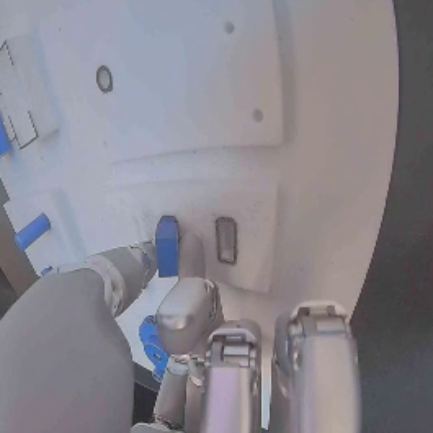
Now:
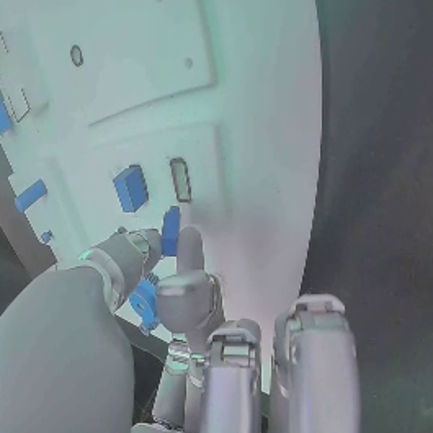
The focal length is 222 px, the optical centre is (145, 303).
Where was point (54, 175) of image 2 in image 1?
[61, 212]
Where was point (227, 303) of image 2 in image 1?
hidden
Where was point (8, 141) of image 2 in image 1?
[6, 167]
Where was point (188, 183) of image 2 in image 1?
[235, 245]
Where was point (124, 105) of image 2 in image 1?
[165, 147]
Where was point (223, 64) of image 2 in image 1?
[292, 123]
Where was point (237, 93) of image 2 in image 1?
[304, 158]
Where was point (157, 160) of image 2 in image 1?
[199, 216]
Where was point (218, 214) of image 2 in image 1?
[264, 280]
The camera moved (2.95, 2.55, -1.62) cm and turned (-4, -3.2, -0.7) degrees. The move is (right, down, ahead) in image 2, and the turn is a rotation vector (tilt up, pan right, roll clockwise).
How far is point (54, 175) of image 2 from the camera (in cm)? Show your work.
In image 1: (61, 212)
Lens distortion: too large to triangulate
Depth ≈ 21.2 cm
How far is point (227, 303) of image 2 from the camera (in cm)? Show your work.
In image 1: hidden, so can't triangulate
Depth ≈ 17.5 cm
